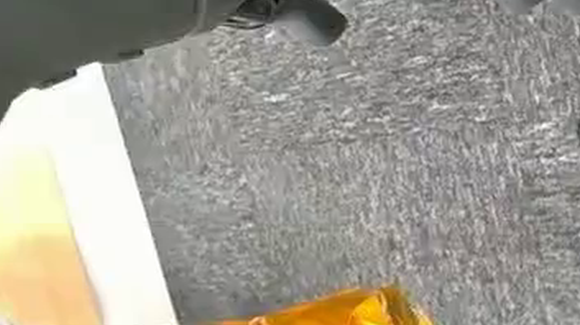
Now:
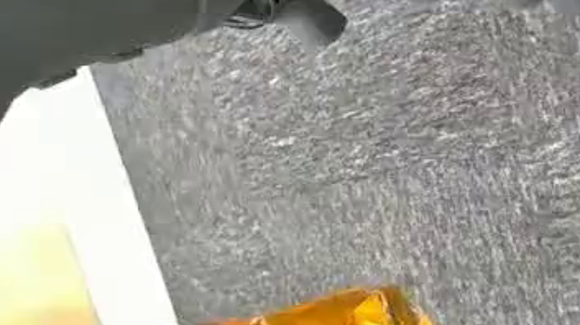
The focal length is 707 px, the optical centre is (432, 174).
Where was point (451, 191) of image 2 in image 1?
[438, 161]
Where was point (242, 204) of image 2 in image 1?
[230, 155]
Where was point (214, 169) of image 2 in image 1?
[205, 119]
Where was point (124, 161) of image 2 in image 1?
[114, 103]
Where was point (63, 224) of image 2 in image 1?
[50, 161]
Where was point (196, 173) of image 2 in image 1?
[186, 120]
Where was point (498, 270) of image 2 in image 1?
[479, 241]
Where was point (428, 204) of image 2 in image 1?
[414, 171]
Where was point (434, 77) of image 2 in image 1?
[430, 47]
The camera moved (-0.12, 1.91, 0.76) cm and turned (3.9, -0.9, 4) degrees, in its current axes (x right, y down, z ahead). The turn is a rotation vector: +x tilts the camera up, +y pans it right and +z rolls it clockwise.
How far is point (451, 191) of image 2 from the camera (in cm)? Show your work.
In image 1: (438, 161)
Lens distortion: small
Corrected for the turn = (438, 161) rotated by (-3.9, 0.9, -4) degrees = (450, 208)
Parallax in y = 208 − 191 = 17 px
Pixels from centre = 208 − 174 = 34 px
Depth = (focal length × move down − pixels from centre × move ahead) / parallax = (707 × 1.91 − 34 × 0.76) / 17 = (1350.37 − 25.84) / 17 = 1324.53 / 17 = 77.9 cm
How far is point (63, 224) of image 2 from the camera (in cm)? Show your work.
In image 1: (50, 161)
Lens distortion: small
Corrected for the turn = (50, 161) rotated by (-3.9, 0.9, -4) degrees = (65, 235)
Parallax in y = 235 − 224 = 11 px
Pixels from centre = 235 − 174 = 61 px
Depth = (focal length × move down − pixels from centre × move ahead) / parallax = (707 × 1.91 − 61 × 0.76) / 11 = (1350.37 − 46.36) / 11 = 1304.01 / 11 = 118.5 cm
